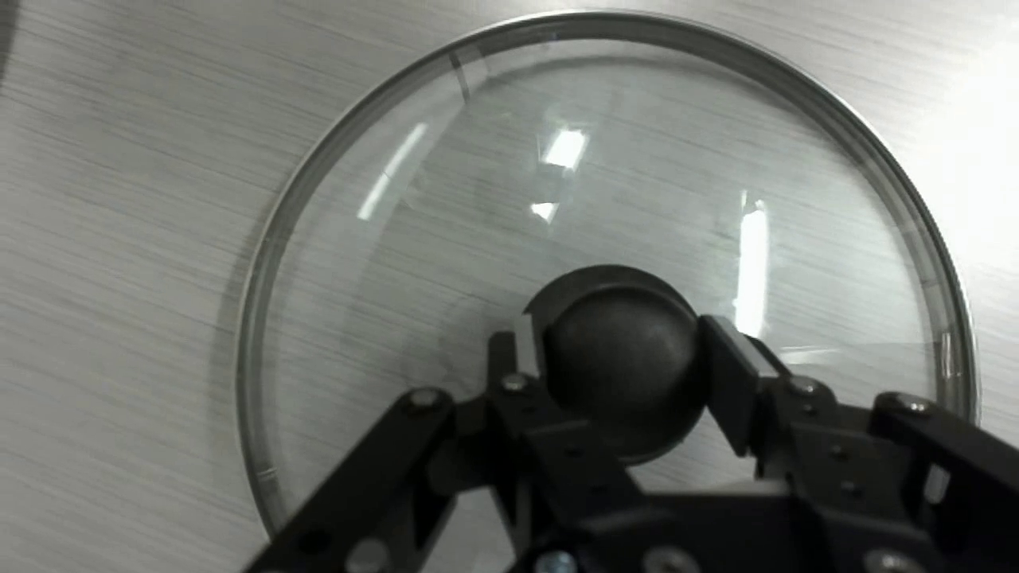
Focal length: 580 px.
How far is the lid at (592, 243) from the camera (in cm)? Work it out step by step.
True size ≈ 25.3 cm
Endpoints: (243, 300), (915, 191)
Apparent size = √((915 − 243)² + (300 − 191)²) = 681 px
Distance = focal length × true size / apparent size = 580 × 25.3 / 681 = 21.5 cm
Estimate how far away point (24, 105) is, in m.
0.241
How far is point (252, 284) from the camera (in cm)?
22.4
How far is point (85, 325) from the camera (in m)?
0.235
